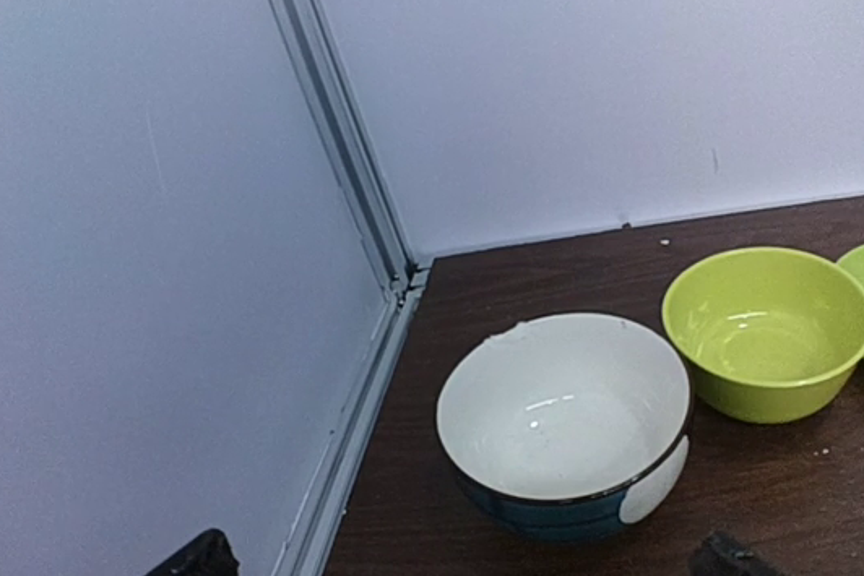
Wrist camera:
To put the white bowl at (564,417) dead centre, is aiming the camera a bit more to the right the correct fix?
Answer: Yes.
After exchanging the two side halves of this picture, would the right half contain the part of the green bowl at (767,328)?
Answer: No.
